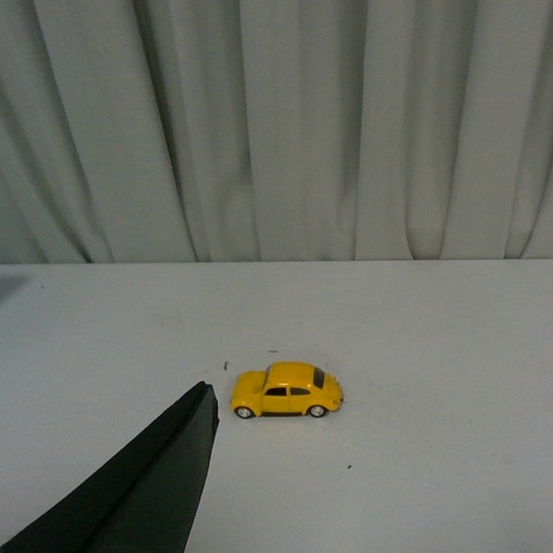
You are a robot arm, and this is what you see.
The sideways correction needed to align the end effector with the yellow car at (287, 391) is 5.8 cm left.
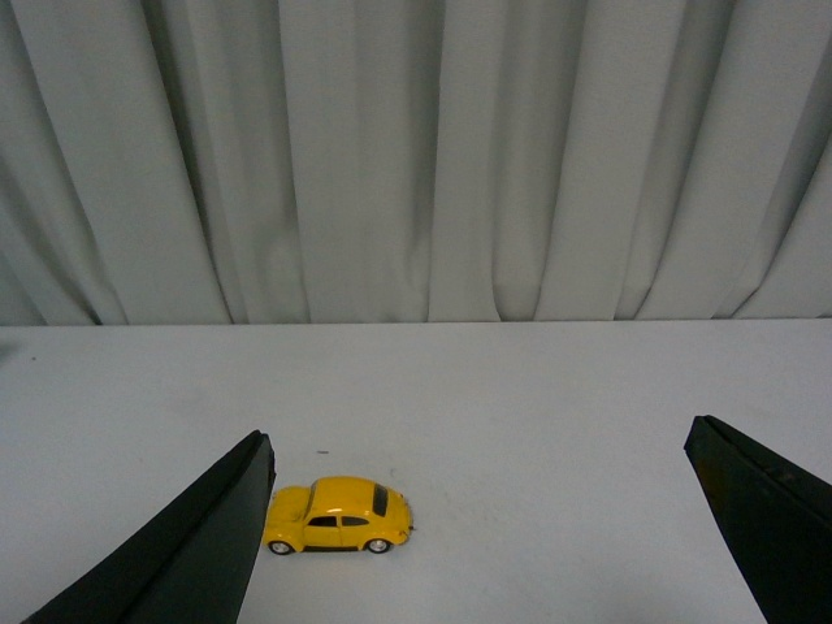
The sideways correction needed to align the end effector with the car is 5.5 cm left.
